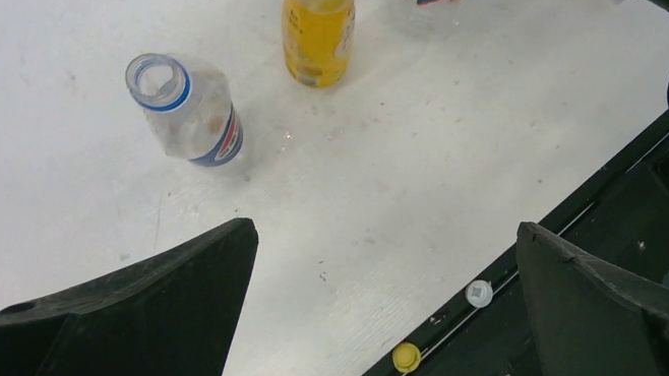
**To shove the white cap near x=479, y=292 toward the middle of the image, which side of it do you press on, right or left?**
right

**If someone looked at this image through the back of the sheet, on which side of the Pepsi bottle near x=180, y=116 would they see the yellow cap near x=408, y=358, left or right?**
left

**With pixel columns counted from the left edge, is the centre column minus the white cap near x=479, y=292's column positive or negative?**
negative

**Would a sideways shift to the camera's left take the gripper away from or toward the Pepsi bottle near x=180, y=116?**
toward

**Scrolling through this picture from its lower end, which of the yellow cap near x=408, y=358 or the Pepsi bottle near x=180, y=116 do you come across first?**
the yellow cap

